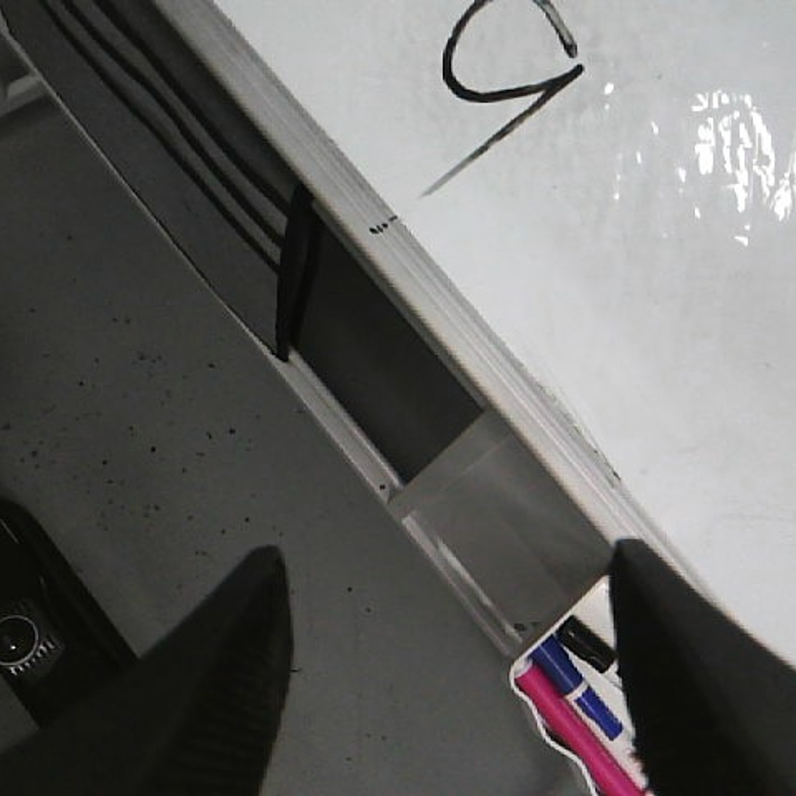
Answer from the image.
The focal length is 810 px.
The horizontal and vertical correction to target the marker at 549,655 is 5.3 cm to the right and 21.7 cm down.
The forward distance from the fingertips along the approach axis to the marker at 549,655 is 25.4 cm.
